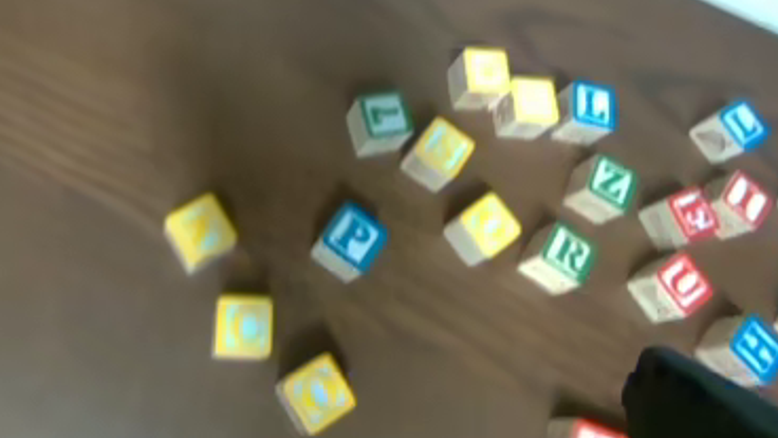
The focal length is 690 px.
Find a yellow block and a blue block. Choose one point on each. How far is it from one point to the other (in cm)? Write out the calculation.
Yellow block: at (239, 309), depth ≈ 36.7 cm
Blue block: at (354, 235), depth ≈ 39.3 cm
Difference in the image plane ≈ 7.3 cm
Depth difference = 39.3 − 36.7 = 2.6 cm
Straight-line distance = √(difference in the image plane² + depth difference²) = √(7.3² + 2.6²) = 7.7 cm
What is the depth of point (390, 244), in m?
0.427
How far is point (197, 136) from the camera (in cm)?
43.1
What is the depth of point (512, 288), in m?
0.430
